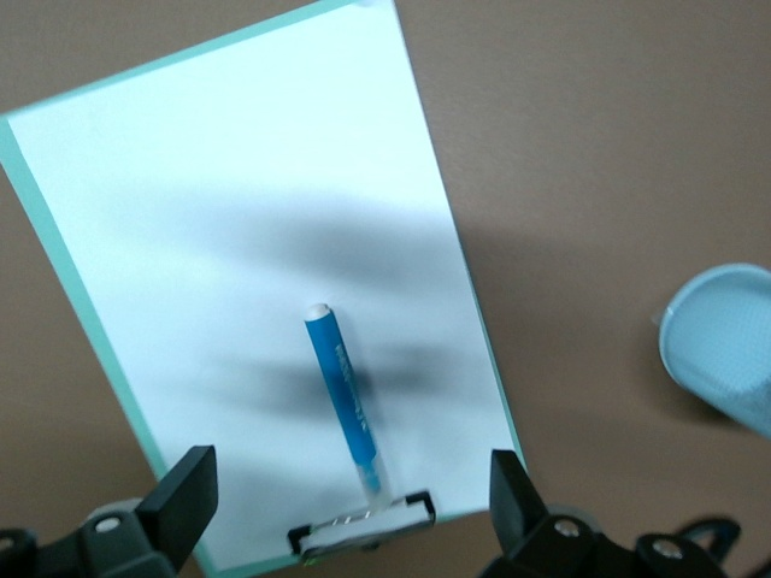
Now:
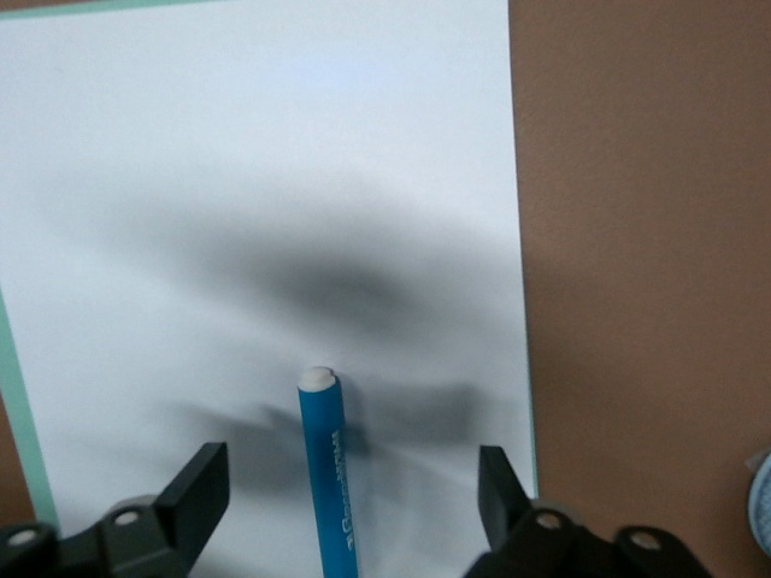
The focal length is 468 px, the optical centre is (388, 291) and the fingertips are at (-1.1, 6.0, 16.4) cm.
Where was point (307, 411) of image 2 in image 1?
[314, 335]
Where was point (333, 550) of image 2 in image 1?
[354, 437]
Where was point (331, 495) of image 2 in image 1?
[344, 394]
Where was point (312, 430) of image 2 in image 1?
[320, 348]
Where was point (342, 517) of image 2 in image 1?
[355, 408]
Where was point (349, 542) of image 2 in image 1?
[364, 426]
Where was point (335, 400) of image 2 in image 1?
[332, 324]
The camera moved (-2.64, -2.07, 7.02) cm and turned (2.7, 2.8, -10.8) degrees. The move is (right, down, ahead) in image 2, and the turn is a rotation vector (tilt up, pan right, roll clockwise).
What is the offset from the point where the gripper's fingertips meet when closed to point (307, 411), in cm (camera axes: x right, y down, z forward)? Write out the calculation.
Match in image 1: (314, 335)
Lens distortion: small
With the camera's turn undone = (314, 335) rotated by (-2.7, -2.8, 10.8) degrees = (281, 341)
Disparity in y = 341 - 411 = -70 px
Pixels from centre = 341 - 291 = 50 px
Depth = (focal length * move down - pixels from centre * move ahead) / disparity = (468 * (-2.07) - 50 * 7.02) / (-70) = (-968.76 - 351) / (-70) = -1319.76 / (-70) = 18.9 cm
Right of the camera = (x - centre x) * depth / focal length = (307 - 388) * 18.9 / 468 = -3.3 cm
Down from the camera = (y - centre y) * depth / focal length = (411 - 291) * 18.9 / 468 = 4.8 cm
From the fingertips = (right, down, depth) - fingertips = (-3.3, 4.8, 18.9) - (-1.1, 6.0, 16.4) = (-2.2, -1.2, 2.5) cm
Would closing now pinch that exact spot? no
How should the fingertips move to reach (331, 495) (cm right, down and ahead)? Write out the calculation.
Match in image 1: (344, 394)
Lens distortion: small
With the camera's turn undone = (344, 394) rotated by (-2.7, -2.8, 10.8) degrees = (299, 406)
Disparity in y = 406 - 495 = -89 px
Pixels from centre = 406 - 291 = 115 px
Depth = (focal length * move down - pixels from centre * move ahead) / disparity = (468 * (-2.07) - 115 * 7.02) / (-89) = (-968.76 - 807.3) / (-89) = -1776.06 / (-89) = 20.0 cm
Right of the camera = (x - centre x) * depth / focal length = (331 - 388) * 20.0 / 468 = -2.4 cm
Down from the camera = (y - centre y) * depth / focal length = (495 - 291) * 20.0 / 468 = 8.7 cm
From the fingertips = (right, down, depth) - fingertips = (-2.4, 8.7, 20.0) - (-1.1, 6.0, 16.4) = (-1.3, 2.7, 3.6) cm
Would closing now pinch that exact spot? no
